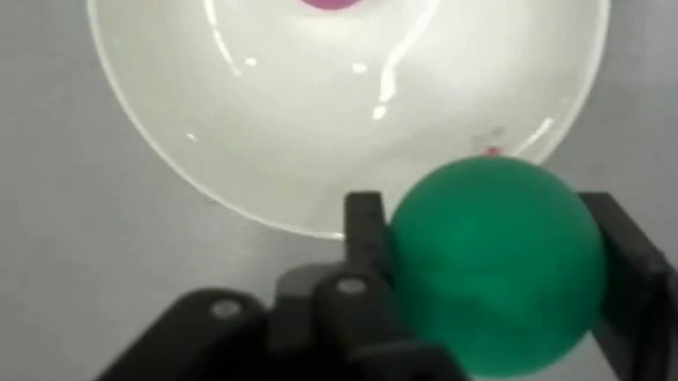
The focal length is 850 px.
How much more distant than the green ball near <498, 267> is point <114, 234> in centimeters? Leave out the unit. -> 28.7
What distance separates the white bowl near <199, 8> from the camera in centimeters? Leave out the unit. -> 33.4
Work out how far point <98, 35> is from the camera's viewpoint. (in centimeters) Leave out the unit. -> 29.8
